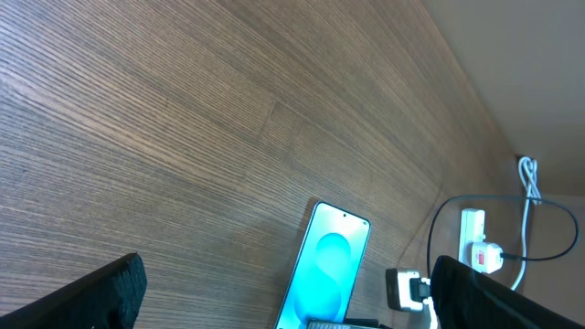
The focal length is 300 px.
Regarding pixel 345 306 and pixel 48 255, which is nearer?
pixel 48 255

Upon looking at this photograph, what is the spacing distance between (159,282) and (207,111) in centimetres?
13.6

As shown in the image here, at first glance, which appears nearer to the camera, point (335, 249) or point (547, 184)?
point (335, 249)

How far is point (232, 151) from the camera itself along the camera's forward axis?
0.840 ft

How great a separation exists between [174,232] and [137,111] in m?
0.094

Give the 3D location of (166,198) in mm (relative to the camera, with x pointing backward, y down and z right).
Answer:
(-222, 25, -95)

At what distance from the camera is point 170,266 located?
0.737ft

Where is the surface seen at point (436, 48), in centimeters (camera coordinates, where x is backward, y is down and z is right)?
(-48.0, -19.1, 23.5)

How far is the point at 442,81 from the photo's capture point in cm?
49.5

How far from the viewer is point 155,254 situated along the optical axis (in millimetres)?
218

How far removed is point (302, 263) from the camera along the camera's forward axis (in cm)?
29.7

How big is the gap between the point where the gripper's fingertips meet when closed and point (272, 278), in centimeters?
20.4

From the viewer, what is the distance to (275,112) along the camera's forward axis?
283 mm

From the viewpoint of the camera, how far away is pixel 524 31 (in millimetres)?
441

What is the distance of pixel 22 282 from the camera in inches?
6.78

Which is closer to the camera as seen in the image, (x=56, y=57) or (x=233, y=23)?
(x=56, y=57)

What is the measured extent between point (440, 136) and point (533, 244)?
0.656m

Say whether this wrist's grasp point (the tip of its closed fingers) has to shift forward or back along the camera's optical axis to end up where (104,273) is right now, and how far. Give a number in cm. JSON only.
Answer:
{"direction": "back", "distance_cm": 1.9}

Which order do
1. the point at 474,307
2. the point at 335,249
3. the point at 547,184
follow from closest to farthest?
the point at 474,307
the point at 335,249
the point at 547,184

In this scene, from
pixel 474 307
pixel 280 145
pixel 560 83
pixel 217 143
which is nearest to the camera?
pixel 474 307

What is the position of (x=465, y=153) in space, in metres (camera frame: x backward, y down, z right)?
(-0.558, -0.022, 0.328)

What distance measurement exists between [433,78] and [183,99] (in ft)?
1.344

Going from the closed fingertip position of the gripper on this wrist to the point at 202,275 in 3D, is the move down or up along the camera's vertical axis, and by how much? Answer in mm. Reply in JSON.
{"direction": "down", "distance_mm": 56}

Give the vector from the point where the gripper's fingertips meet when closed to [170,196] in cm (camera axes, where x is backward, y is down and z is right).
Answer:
(-12.9, -1.1, -9.2)

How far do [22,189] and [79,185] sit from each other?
0.027 m

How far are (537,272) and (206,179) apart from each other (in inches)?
39.69

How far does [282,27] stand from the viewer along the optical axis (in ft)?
0.944
